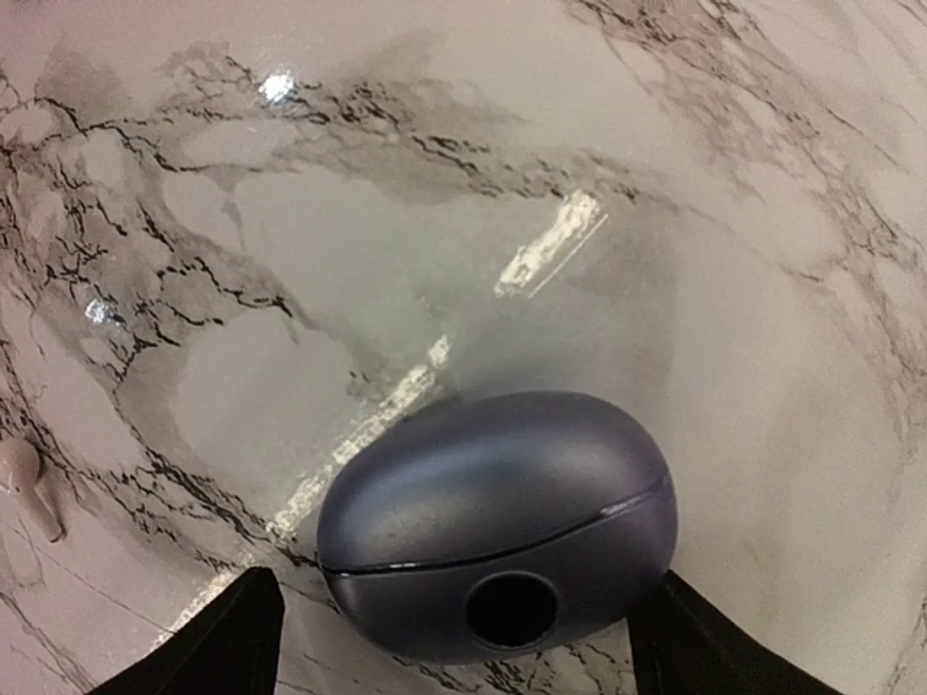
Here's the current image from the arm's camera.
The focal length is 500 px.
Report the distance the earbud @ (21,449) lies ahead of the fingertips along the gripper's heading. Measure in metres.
0.019 m
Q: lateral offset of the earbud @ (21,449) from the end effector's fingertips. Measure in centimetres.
Left by 12.4 cm
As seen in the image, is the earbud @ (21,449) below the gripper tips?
No
